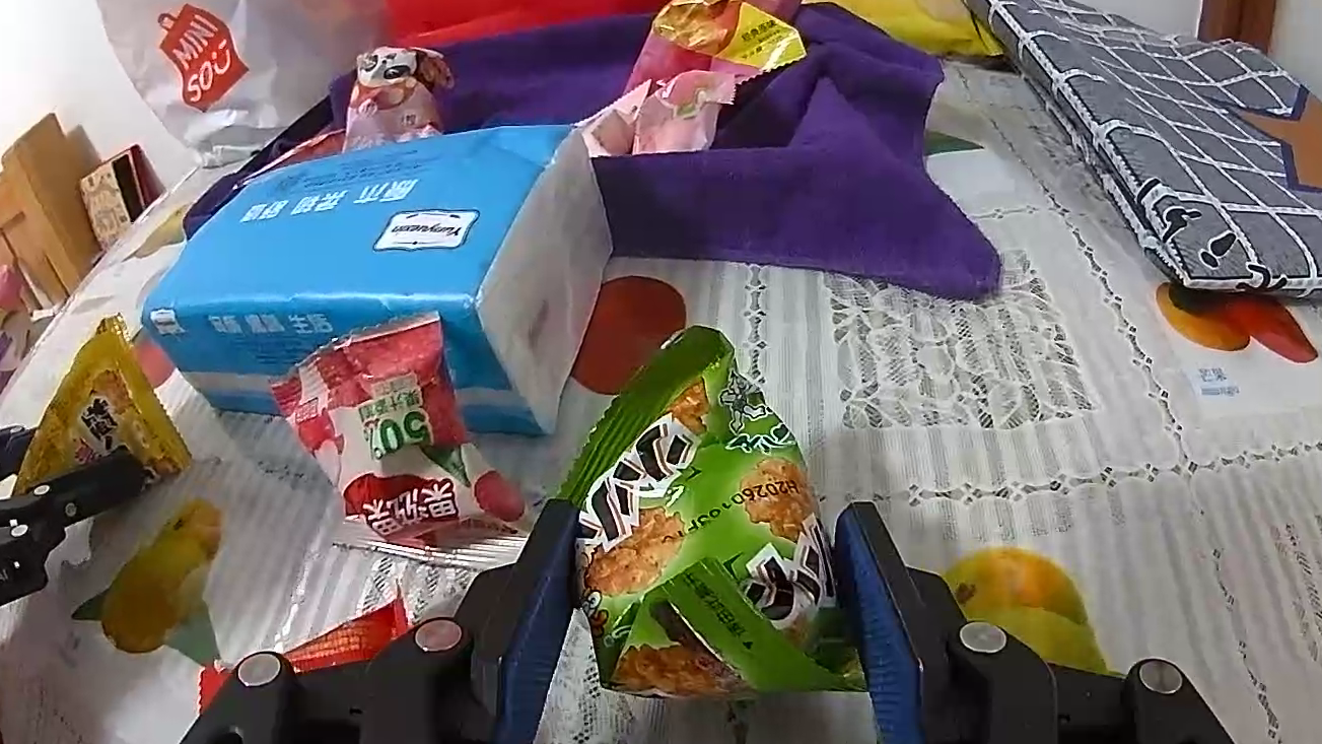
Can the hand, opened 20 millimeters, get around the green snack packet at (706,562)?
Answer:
No.
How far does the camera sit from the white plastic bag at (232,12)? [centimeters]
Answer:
30.0 centimeters.
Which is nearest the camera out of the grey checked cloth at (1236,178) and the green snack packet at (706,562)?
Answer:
The green snack packet.
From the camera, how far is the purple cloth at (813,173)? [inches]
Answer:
7.6 inches.
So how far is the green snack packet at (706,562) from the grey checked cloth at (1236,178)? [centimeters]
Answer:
28.5 centimeters.
